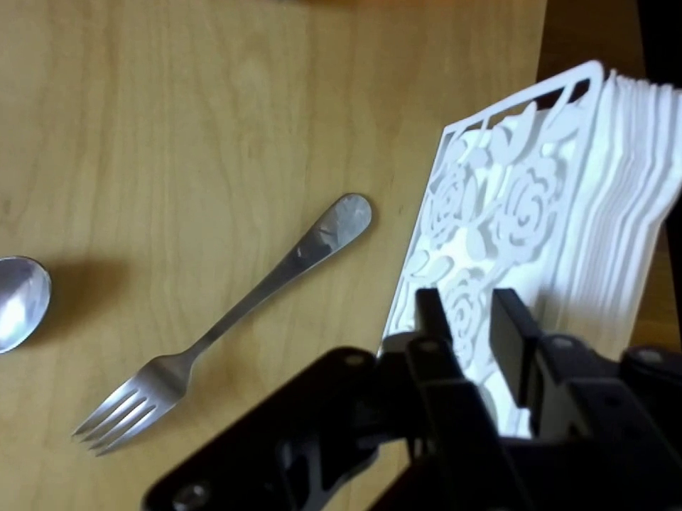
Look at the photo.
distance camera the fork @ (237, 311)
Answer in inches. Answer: 12.0in
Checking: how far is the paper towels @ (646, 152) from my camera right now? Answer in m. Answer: 0.162m
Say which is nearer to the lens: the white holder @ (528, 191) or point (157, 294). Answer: the white holder @ (528, 191)
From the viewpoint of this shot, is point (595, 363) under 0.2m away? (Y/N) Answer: Y
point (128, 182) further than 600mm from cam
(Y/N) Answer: N
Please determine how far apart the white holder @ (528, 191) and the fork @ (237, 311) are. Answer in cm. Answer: 18.0cm
